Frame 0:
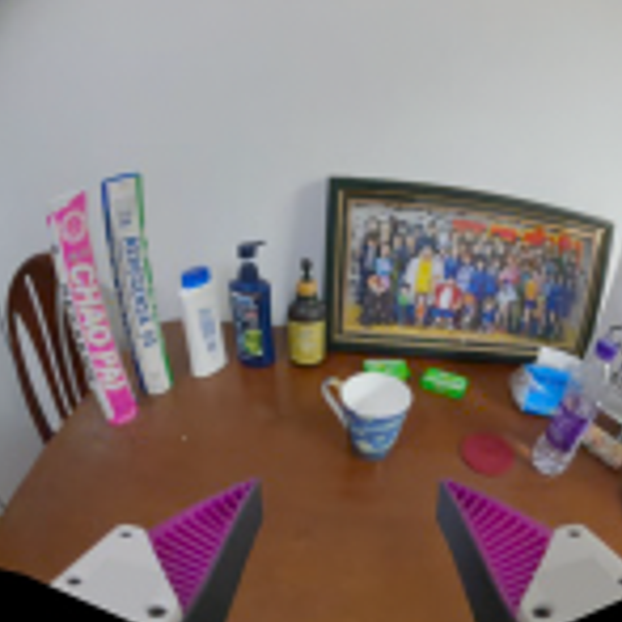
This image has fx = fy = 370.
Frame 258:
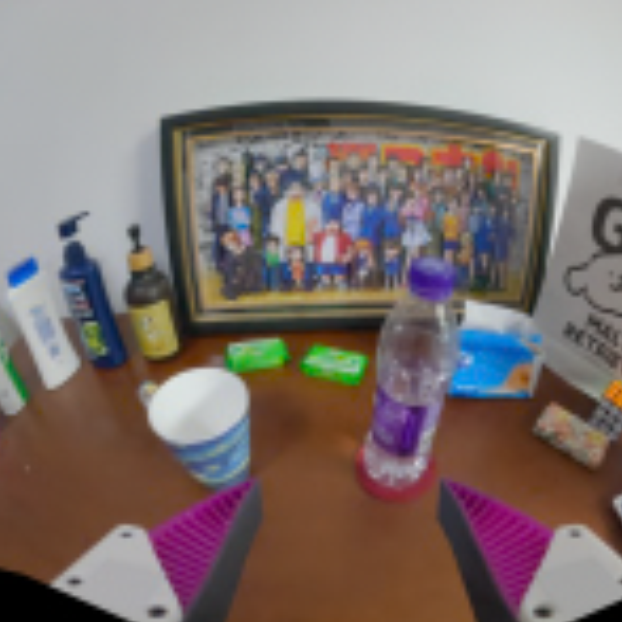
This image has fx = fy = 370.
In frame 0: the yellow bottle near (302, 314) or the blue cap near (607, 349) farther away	yellow bottle
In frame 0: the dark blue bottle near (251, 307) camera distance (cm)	64.9
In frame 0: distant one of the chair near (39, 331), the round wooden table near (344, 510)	chair
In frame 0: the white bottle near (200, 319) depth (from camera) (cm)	63.6
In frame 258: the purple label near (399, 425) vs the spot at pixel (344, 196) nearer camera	purple label near (399, 425)
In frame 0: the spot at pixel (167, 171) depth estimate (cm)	73.1
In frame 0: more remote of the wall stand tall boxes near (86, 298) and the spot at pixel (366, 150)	spot at pixel (366, 150)
